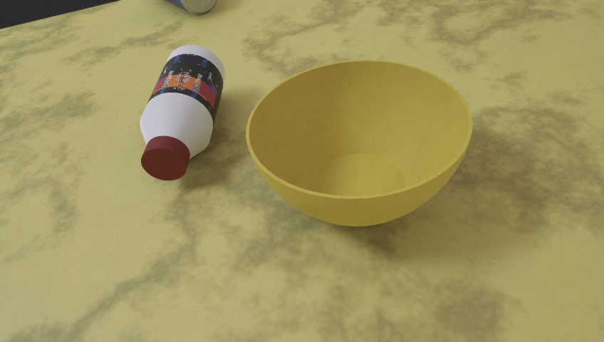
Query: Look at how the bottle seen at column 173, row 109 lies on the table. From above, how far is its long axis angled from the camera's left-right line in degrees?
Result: About 90 degrees
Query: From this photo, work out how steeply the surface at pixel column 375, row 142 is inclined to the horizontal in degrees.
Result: About 48 degrees
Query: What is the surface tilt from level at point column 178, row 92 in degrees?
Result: About 17 degrees
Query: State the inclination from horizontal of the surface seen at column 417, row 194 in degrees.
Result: About 81 degrees
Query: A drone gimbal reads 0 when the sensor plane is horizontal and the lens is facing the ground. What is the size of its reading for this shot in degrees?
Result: About 46 degrees
